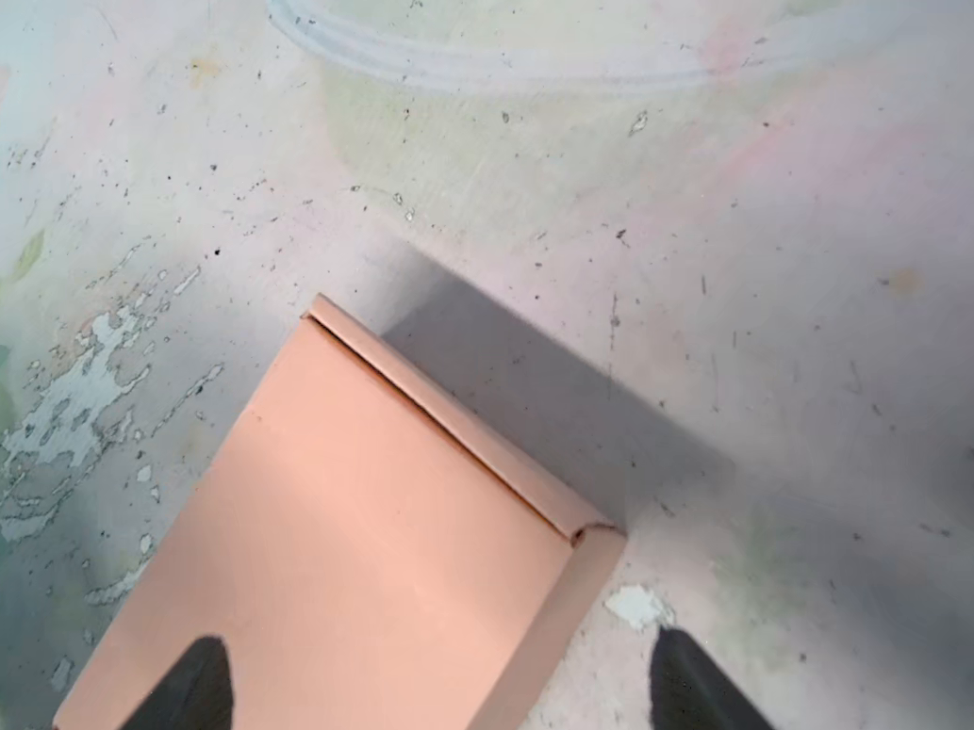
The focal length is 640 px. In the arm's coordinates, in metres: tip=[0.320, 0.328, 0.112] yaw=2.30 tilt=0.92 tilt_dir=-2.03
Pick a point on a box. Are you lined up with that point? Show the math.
Box: pixel (391, 565)
Spot straight below the gripper: (532, 632)
Gap right in the image: about -0.034 m
Gap up in the image: about 0.013 m
Image right, in the arm's axes = (cos(yaw), sin(yaw)) = (cos(2.30), sin(2.30)) = (-0.666, 0.746)
Image up, in the arm's axes = (-sin(yaw), cos(yaw)) = (-0.746, -0.666)
Move = gap right * image right + gap up * image up = -0.034 * (-0.666, 0.746) + 0.013 * (-0.746, -0.666) = (0.013, -0.034) m
New position = tip + move = (0.320, 0.328) + (0.013, -0.034) = (0.333, 0.294) m
Length of the move = sqrt(0.013^2 + (-0.034)^2) = 0.036 m
Lined up (within 0.02 m)? 0.036 >= 0.02, so no
